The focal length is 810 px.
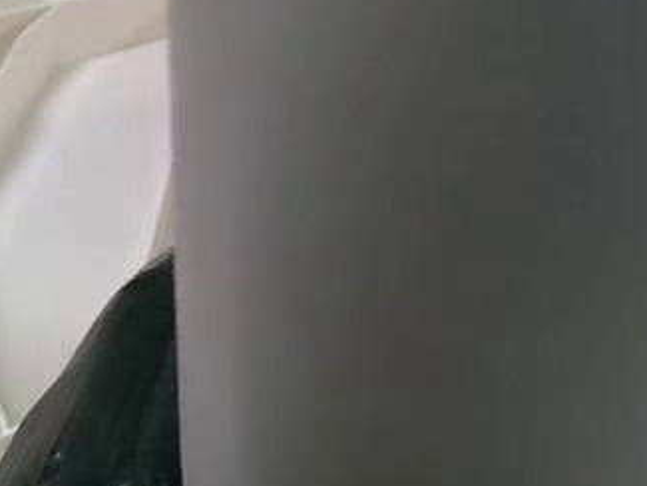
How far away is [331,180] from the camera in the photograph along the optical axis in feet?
0.165

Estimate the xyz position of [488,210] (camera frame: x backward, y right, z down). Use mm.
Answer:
(-49, 10, -2)

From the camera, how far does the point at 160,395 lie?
0.211ft

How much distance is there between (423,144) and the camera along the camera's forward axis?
1.88 inches

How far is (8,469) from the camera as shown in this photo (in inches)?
2.49

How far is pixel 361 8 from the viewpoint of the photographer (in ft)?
0.150

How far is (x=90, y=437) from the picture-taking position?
0.202 feet

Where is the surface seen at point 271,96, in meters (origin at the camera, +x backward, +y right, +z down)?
(-0.051, -0.003, -0.009)

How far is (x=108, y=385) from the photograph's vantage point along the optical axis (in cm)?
6.4

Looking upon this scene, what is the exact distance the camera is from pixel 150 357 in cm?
6.7

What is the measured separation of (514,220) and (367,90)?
0.012 meters

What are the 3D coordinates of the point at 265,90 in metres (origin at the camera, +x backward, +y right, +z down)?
(-0.051, -0.004, -0.010)

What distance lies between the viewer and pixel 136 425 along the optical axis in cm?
6.2

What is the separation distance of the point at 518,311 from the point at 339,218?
1.3 centimetres

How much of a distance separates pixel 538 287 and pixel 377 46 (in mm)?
18

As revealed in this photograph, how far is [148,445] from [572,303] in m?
0.032
